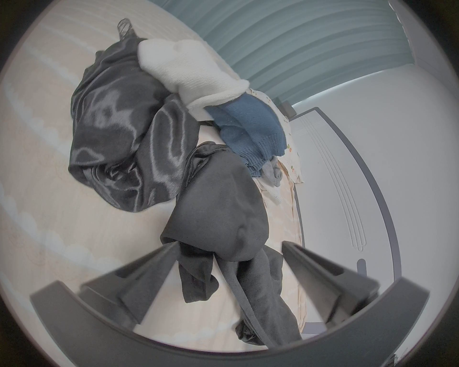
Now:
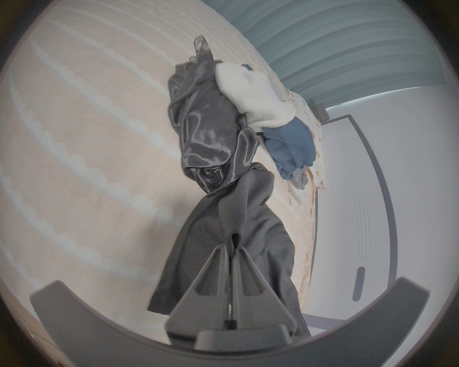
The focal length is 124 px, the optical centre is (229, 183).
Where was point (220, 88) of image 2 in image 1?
[140, 64]
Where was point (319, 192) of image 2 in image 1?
[297, 188]
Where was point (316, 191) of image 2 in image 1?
[294, 188]
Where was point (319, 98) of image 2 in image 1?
[284, 96]
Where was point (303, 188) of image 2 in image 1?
[277, 184]
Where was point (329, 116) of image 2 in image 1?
[296, 111]
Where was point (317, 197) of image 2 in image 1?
[296, 194]
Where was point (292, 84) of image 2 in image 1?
[255, 85]
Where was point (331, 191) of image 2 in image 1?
[310, 185]
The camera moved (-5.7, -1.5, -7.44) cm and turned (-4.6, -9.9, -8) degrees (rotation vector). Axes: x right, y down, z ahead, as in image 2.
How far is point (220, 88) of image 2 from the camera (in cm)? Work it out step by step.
Same point in image 1: (140, 64)
Lens distortion: too large to triangulate
Estimated depth ≈ 16.7 cm
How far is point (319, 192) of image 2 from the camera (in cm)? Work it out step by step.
Same point in image 1: (297, 188)
Lens distortion: too large to triangulate
Estimated depth ≈ 65.9 cm
